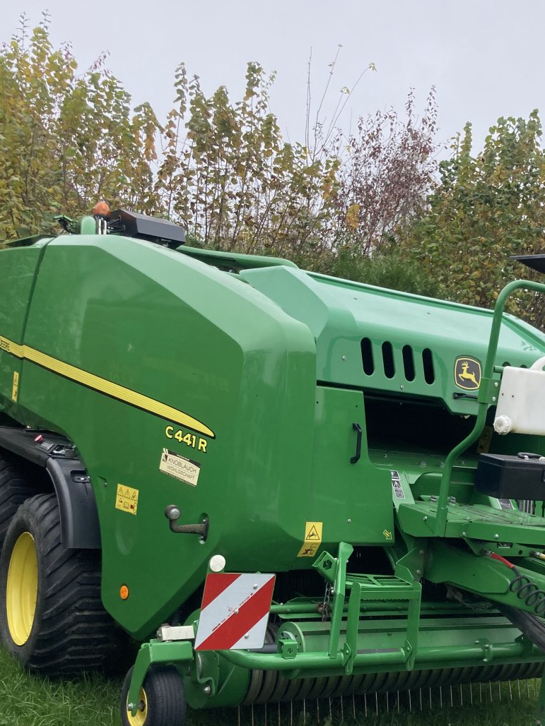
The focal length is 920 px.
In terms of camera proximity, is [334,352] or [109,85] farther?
[109,85]

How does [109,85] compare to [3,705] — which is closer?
[3,705]

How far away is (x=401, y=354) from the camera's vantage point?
3.85 m

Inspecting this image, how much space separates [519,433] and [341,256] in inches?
270

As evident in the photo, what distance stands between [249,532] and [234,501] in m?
0.13

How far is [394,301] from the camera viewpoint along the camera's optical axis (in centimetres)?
424

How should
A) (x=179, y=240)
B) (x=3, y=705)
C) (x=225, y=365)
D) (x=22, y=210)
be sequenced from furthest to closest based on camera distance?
1. (x=22, y=210)
2. (x=179, y=240)
3. (x=3, y=705)
4. (x=225, y=365)

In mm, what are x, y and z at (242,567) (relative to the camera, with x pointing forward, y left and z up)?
(3389, 111, -760)

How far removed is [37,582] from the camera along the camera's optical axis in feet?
14.0

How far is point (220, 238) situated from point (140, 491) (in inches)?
278

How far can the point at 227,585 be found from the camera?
324 cm

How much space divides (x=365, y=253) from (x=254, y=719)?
9.20 m

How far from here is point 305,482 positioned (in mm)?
3436

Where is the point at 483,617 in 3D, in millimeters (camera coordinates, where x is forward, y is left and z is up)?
(3883, -911, -1102)

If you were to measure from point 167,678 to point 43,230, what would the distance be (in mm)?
6471

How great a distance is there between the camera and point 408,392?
382 cm

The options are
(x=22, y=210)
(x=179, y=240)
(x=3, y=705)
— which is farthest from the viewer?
(x=22, y=210)

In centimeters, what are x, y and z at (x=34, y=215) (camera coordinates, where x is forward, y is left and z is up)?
(914, 228, 141)

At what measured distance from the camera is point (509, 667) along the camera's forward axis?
3.98m

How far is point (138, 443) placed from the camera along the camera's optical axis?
3.83m

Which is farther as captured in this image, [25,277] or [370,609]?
[25,277]

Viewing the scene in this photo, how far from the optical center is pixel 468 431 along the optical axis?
174 inches

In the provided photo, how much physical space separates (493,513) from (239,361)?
127 cm
